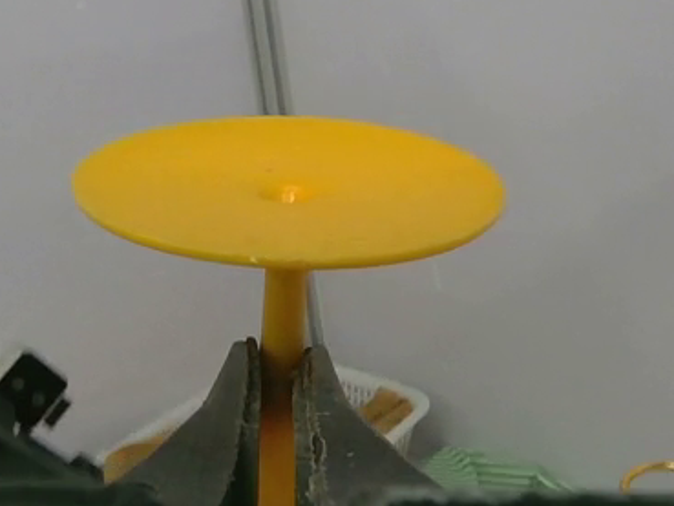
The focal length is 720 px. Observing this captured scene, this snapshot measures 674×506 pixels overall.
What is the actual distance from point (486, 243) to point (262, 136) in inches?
23.69

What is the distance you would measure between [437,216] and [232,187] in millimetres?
35

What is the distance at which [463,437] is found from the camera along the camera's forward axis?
33.11 inches

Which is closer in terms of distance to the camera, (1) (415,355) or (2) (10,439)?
(2) (10,439)

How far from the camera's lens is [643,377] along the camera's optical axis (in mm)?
644

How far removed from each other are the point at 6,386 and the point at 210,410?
0.373 meters

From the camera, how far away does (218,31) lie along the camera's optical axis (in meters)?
0.836

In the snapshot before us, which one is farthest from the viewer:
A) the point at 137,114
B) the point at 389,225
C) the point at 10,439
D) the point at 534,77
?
the point at 137,114

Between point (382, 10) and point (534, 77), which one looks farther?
point (382, 10)

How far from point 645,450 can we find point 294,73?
0.550 meters

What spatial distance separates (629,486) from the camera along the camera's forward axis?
68.9cm

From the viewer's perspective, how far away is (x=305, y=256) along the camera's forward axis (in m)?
0.100

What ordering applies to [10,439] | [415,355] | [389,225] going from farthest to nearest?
[415,355] → [10,439] → [389,225]

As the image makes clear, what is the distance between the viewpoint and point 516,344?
2.428 ft

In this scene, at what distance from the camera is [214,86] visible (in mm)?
843

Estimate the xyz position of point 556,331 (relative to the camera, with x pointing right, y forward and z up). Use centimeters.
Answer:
(20.9, 69.8, -7.5)

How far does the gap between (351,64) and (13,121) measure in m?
0.358

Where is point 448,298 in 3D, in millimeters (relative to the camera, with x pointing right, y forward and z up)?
(120, 787, -50)

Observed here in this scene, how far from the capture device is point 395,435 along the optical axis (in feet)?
2.499

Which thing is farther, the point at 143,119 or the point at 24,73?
the point at 143,119

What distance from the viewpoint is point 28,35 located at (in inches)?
27.22

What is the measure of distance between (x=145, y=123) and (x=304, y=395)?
2.398ft

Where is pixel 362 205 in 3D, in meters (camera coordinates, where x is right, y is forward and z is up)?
(0.004, 0.117, 0.008)
